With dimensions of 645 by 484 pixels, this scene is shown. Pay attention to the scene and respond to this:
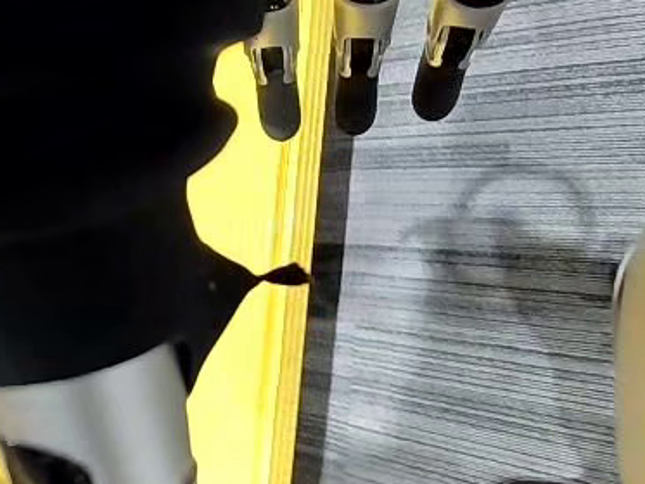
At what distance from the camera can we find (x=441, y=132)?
24.16 inches

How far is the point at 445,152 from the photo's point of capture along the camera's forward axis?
0.610 metres

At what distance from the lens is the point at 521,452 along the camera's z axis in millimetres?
558

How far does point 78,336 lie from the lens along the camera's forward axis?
66 mm

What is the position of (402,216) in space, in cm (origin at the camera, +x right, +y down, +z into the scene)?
(9.7, -3.1, 63.3)

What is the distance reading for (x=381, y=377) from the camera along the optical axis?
637mm

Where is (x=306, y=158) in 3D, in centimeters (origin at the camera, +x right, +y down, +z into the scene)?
(-1.6, -8.7, 53.1)

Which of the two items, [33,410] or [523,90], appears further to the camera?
[523,90]

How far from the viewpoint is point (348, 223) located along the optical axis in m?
0.667

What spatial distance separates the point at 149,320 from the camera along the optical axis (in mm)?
74

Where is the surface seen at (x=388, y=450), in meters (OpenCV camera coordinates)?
(0.078, 0.247, 0.629)

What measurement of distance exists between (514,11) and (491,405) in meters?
0.443

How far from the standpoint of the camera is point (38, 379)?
66mm

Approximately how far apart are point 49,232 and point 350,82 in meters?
0.111

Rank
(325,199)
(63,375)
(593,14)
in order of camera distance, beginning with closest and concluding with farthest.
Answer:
(63,375), (593,14), (325,199)

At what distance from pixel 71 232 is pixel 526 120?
0.582 metres

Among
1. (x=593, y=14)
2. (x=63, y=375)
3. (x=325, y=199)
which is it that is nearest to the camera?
(x=63, y=375)

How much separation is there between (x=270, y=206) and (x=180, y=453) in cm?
40.9

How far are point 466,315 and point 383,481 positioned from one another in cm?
22.4

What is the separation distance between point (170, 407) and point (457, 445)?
574 millimetres

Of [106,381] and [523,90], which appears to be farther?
[523,90]

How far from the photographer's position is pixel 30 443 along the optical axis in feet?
0.229

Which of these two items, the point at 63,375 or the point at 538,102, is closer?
the point at 63,375
